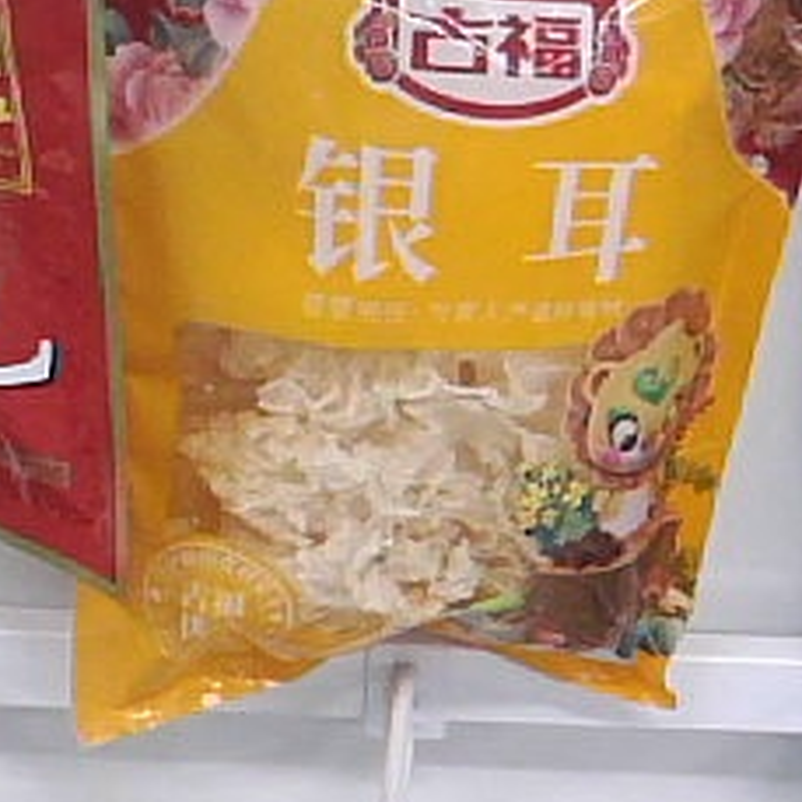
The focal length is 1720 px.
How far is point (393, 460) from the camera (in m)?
0.445
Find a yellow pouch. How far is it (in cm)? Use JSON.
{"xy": [450, 250], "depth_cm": 41.3}
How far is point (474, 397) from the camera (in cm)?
44.1
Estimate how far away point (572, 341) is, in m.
0.438
